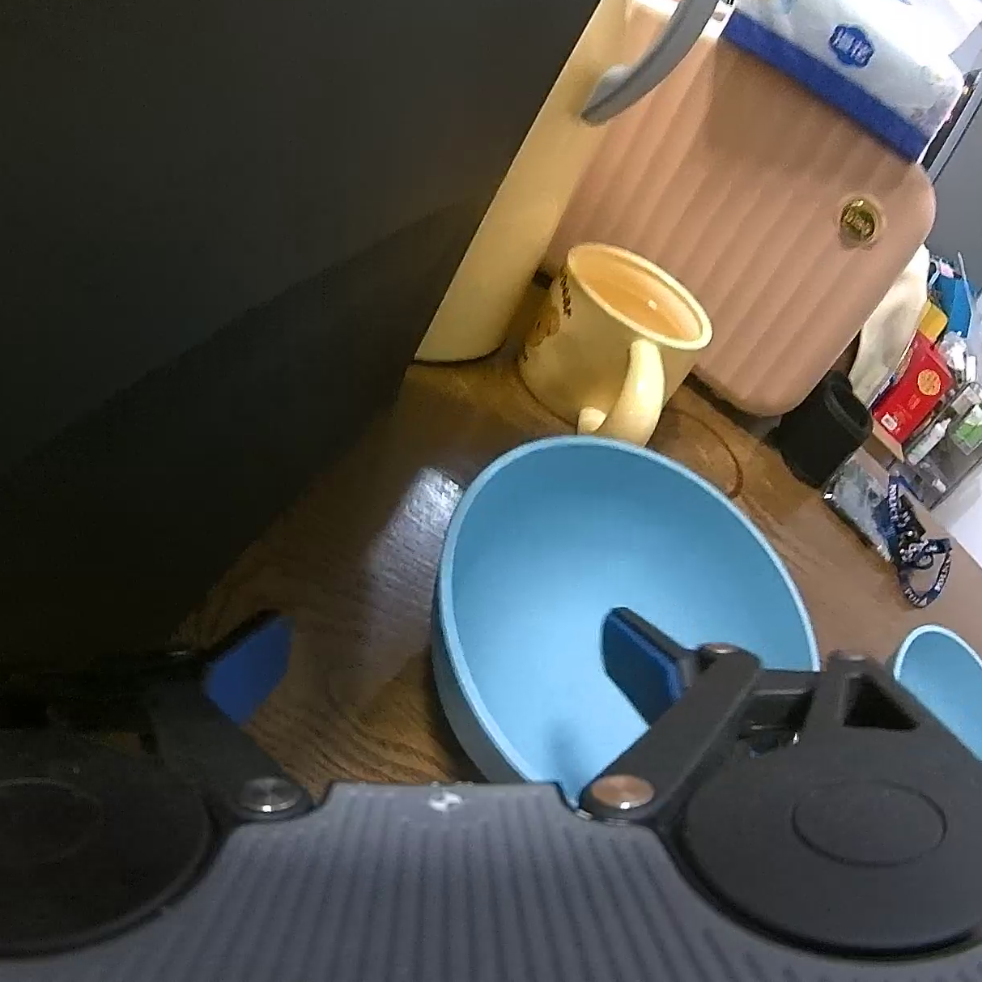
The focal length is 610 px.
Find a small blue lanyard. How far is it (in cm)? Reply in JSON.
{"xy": [911, 552], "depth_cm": 37.9}
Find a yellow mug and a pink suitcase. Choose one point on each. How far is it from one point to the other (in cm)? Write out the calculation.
Yellow mug: at (619, 333), depth ≈ 29.5 cm
Pink suitcase: at (732, 176), depth ≈ 32.1 cm
Gap in the image plane ≈ 14.8 cm
Depth gap = 32.1 - 29.5 = 2.6 cm
Total distance = sqrt(gap in the image plane^2 + depth gap^2) = sqrt(14.8^2 + 2.6^2) = 15.0 cm
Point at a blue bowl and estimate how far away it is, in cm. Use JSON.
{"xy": [570, 530], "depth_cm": 23.3}
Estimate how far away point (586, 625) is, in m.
0.239
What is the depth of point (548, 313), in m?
0.329
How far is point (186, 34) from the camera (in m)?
0.062
